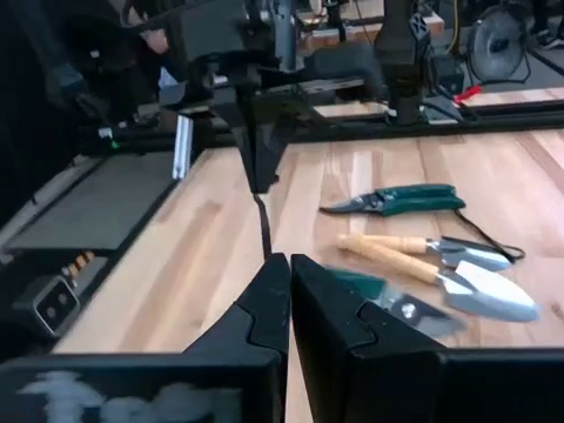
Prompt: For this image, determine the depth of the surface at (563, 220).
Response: The surface at (563, 220) sits about 42.1 centimetres away.

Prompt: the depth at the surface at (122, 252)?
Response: It's roughly 47.4 centimetres from the lens.

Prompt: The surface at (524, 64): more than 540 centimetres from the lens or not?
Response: nope

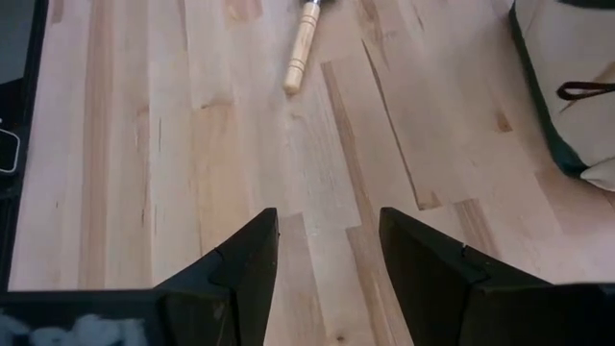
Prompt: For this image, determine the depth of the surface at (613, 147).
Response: The surface at (613, 147) sits about 18.7 centimetres away.

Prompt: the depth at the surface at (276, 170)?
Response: It's roughly 26.6 centimetres from the lens.

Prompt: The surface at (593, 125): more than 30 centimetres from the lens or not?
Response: nope

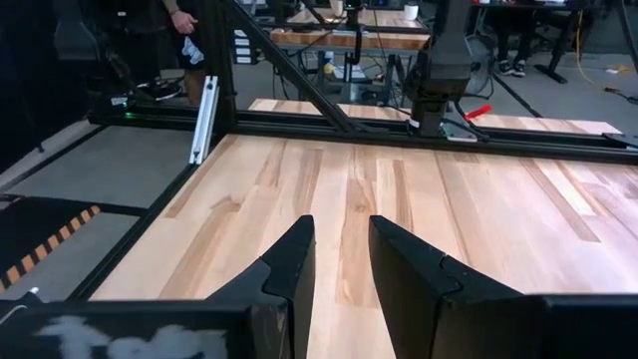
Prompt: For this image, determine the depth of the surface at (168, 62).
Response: The surface at (168, 62) sits about 326.9 centimetres away.

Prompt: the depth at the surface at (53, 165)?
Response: It's roughly 205.3 centimetres from the lens.

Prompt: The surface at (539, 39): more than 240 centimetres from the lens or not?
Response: yep

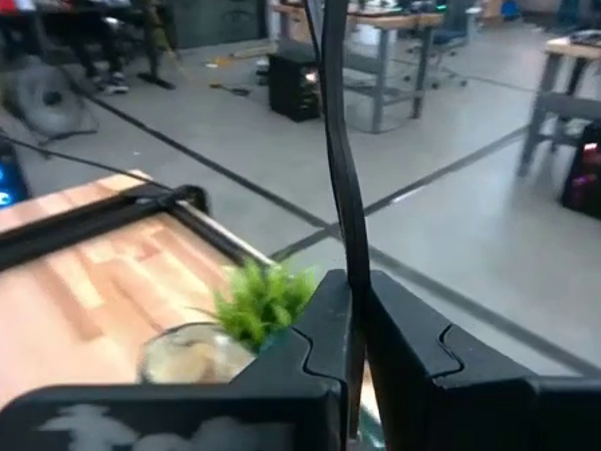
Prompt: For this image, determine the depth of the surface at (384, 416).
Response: The surface at (384, 416) sits about 8.9 centimetres away.

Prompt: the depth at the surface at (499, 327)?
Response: It's roughly 165.2 centimetres from the lens.

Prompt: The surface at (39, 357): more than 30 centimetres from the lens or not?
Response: yep

